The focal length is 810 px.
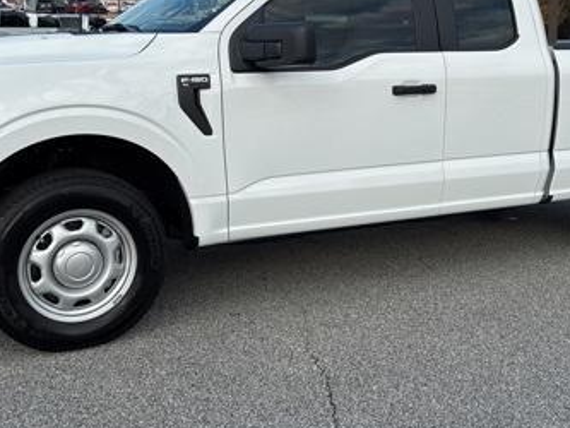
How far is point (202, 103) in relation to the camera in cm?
385

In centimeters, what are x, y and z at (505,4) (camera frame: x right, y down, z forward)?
(132, -125, 474)

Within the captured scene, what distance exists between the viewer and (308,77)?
13.3 ft

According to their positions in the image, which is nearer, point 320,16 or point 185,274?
point 320,16

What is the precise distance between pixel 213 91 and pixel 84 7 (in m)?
57.7

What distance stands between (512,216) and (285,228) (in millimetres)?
2935

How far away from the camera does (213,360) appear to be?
3.84 m

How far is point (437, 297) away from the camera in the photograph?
4.67 metres

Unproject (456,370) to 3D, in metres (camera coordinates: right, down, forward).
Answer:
(0.77, 0.70, 3.70)

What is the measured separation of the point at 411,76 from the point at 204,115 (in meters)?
1.18

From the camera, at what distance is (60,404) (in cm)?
342

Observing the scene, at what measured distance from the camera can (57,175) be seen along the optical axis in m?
3.76

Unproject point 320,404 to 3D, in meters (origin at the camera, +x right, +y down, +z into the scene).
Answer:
(0.15, 0.78, 3.40)

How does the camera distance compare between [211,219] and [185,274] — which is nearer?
[211,219]

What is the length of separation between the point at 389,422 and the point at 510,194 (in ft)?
6.75

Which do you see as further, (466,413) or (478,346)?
(478,346)

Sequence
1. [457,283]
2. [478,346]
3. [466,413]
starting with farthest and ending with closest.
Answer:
[457,283], [478,346], [466,413]

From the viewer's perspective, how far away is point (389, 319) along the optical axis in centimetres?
433

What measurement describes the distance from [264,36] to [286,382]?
5.09 ft

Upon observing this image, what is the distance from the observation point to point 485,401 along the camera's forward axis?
3410mm

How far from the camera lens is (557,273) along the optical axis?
16.8 feet

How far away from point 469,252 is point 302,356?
2.08 meters

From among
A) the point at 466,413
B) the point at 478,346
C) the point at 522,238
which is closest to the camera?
the point at 466,413
